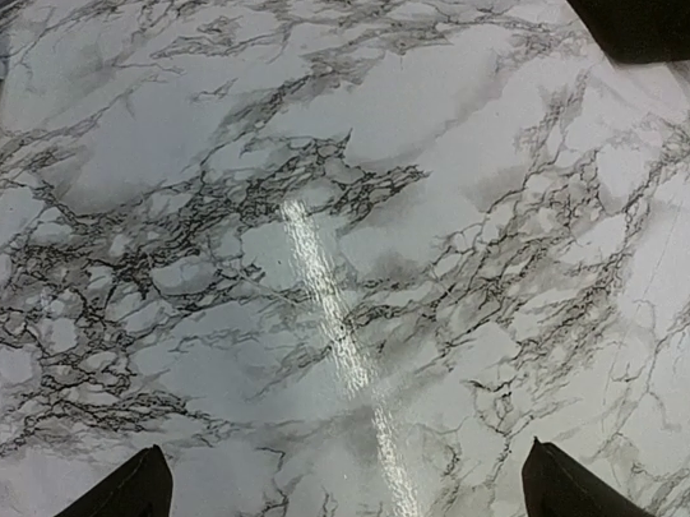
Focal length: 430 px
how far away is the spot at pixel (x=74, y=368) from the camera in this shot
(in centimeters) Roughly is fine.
Approx. 22 cm.
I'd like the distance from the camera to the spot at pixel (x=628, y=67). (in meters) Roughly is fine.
Approx. 0.32 m.
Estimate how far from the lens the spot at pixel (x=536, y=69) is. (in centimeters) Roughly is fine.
Approx. 31 cm.
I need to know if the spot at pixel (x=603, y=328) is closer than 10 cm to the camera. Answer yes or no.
No.
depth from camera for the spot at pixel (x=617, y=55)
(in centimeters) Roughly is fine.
Approx. 33 cm.
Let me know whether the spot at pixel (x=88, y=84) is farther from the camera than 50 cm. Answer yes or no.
No.
